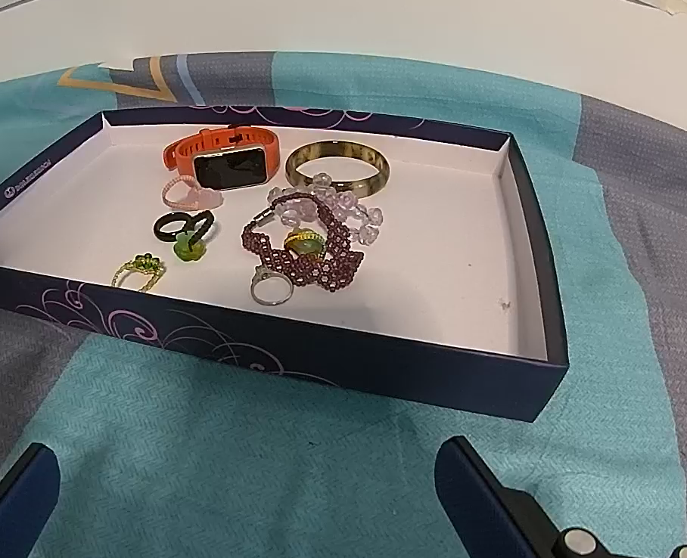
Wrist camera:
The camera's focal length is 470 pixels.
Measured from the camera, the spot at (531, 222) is 0.210 m away.
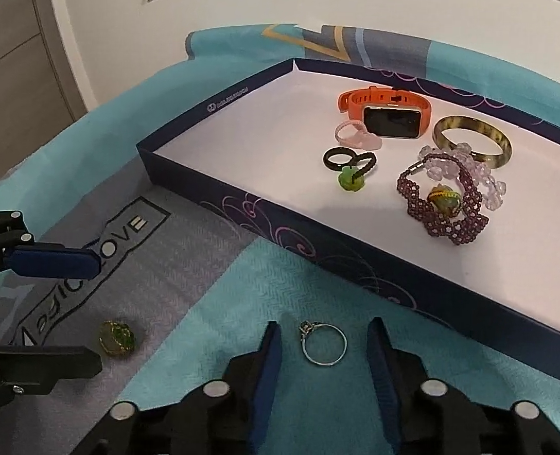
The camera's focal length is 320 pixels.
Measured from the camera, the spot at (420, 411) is 0.064 m away.
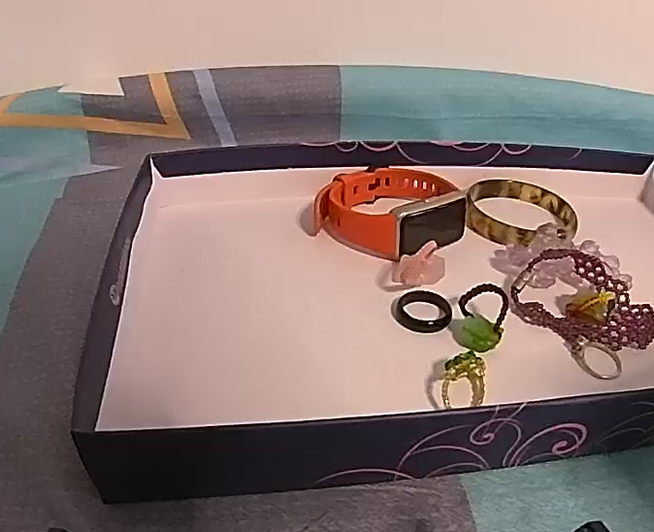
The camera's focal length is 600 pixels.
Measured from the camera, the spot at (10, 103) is 0.357 m away.
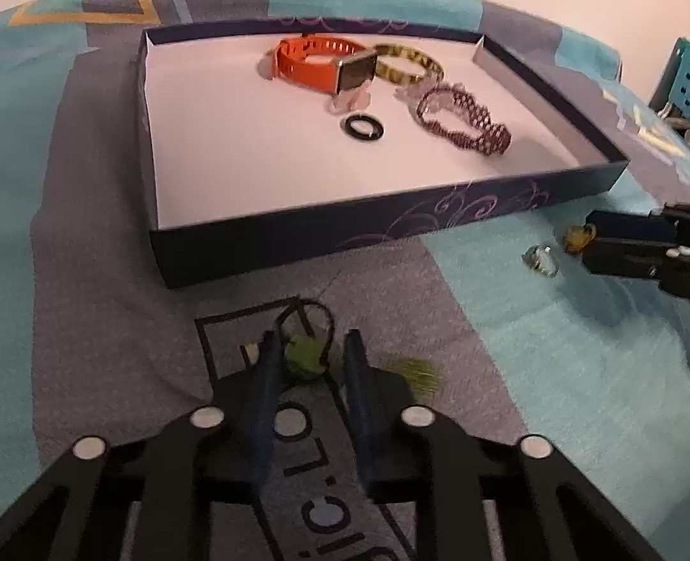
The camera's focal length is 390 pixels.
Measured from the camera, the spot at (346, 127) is 0.204 m away.
